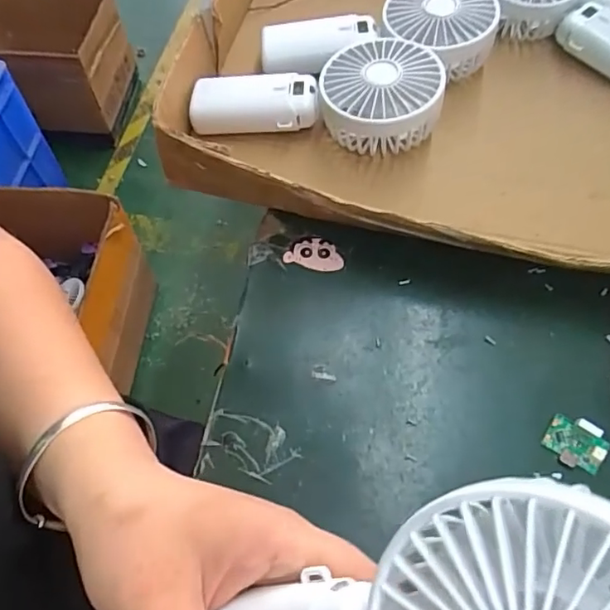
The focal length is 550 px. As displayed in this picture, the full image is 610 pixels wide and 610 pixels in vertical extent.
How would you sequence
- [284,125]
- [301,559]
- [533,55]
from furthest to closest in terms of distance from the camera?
[533,55]
[284,125]
[301,559]

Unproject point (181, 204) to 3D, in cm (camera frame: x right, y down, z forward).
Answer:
(-29.8, -24.3, 132.1)

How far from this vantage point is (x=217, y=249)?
1.265m

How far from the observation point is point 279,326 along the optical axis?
1.129ft

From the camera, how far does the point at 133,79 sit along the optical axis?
4.888ft

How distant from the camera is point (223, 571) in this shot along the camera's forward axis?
19.4cm

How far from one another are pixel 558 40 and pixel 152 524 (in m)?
0.466

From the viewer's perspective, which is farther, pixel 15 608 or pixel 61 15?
pixel 61 15

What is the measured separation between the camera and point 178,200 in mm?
1324

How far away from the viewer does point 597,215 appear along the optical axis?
0.393 metres

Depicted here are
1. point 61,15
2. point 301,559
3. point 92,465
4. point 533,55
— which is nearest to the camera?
point 301,559

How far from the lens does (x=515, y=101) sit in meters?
0.444

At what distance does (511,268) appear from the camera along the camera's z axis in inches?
14.13

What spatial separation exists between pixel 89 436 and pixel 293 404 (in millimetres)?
118

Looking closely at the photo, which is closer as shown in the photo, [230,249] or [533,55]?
[533,55]

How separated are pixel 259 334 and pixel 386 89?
19.1 cm

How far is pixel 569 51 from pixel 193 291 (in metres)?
0.909

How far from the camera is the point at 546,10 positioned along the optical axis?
17.00 inches

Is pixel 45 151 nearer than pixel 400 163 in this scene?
No

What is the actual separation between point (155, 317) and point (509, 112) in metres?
0.903

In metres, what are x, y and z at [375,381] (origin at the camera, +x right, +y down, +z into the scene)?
(0.043, 0.046, 0.328)

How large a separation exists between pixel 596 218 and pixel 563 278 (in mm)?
71

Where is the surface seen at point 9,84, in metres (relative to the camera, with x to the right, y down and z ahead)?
(-0.553, -0.413, 1.023)
